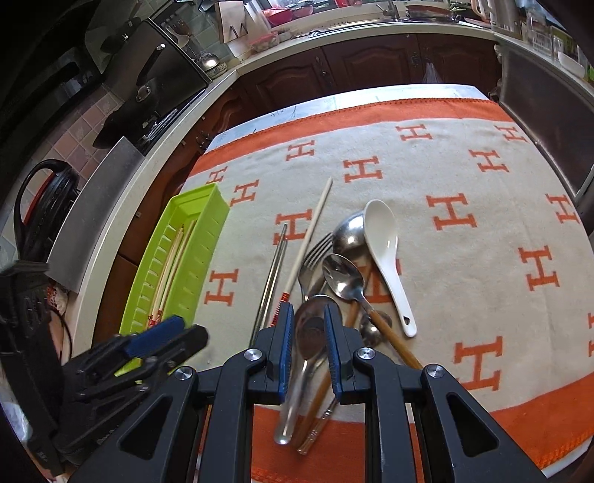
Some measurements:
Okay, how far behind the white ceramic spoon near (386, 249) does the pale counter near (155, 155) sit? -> roughly 19.0 cm
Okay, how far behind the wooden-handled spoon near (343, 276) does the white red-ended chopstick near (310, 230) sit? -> roughly 4.9 cm
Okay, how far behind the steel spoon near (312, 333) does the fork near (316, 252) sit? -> roughly 4.1 cm
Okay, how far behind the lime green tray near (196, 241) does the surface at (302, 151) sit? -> roughly 7.0 cm
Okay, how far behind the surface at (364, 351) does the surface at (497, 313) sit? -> roughly 5.5 cm
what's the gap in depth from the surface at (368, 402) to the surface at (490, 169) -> roughly 13.0 cm
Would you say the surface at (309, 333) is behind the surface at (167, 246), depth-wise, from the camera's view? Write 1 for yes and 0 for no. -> 0
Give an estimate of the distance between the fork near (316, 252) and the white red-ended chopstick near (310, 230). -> roughly 3.3 cm
